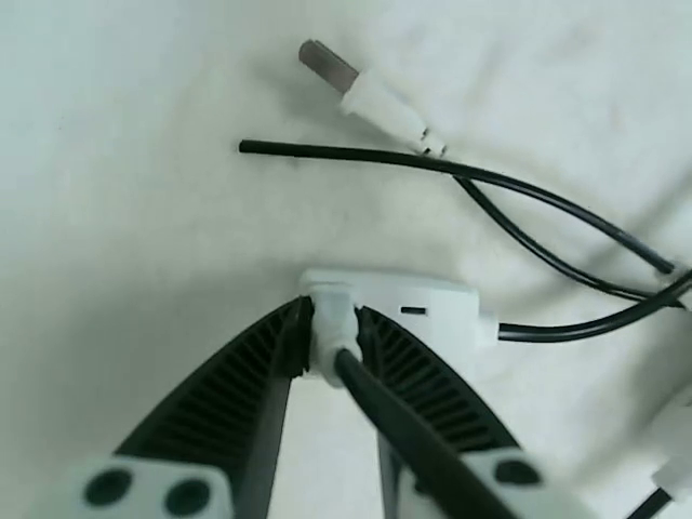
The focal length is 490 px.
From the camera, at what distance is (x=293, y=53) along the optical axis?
15.6cm

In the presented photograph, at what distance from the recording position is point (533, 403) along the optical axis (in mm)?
170

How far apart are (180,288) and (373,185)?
0.235ft

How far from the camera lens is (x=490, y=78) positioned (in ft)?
0.529

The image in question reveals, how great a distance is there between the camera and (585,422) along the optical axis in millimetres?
171

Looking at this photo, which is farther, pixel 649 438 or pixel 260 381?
pixel 649 438

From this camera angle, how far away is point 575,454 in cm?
17.2

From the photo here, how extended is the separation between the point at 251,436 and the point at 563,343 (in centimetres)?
12.3

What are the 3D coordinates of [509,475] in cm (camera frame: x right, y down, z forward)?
(2.7, 3.5, 7.8)

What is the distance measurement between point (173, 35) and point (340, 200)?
0.073m

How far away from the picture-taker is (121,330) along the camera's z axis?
6.29 inches

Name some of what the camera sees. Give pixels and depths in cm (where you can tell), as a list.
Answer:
- thin black rubber cord (400, 433)
- small white moulded plastic plug (331, 344): 11.9 cm
- white rectangular plastic socket block (416, 308): 15.8 cm

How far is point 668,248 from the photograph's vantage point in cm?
16.9

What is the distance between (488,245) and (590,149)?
47mm

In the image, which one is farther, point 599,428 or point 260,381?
point 599,428

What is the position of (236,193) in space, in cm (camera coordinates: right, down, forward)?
(-3.4, -1.9, 15.9)

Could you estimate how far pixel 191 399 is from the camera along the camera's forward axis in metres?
0.096
